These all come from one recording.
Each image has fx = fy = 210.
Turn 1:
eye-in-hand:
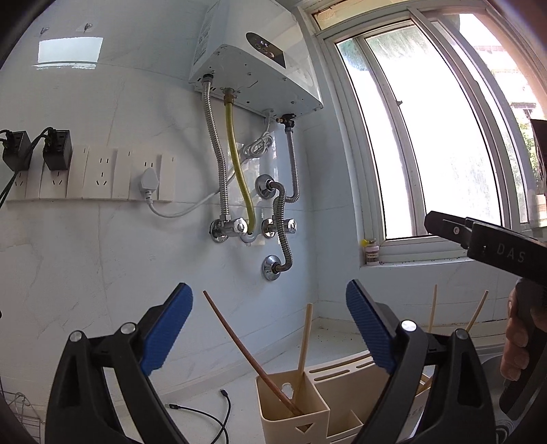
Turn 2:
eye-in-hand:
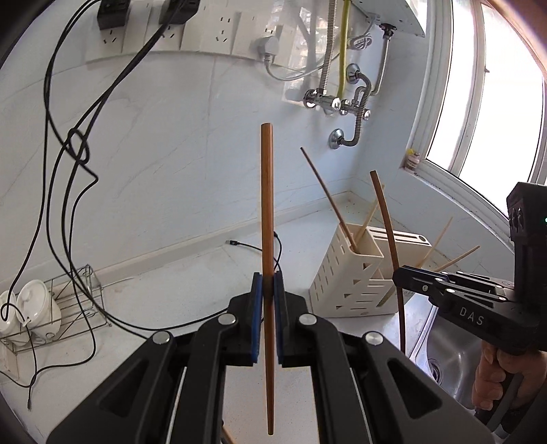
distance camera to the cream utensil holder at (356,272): 28.9 cm
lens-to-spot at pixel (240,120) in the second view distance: 34.7 cm
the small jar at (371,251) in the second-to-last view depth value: 57.6 cm
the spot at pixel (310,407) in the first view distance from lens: 14.6 cm
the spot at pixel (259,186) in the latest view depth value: 47.1 cm
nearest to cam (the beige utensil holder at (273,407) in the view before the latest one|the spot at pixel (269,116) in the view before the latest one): the beige utensil holder at (273,407) in the view before the latest one
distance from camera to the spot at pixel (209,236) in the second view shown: 45.5 cm
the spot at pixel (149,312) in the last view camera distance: 31.1 cm
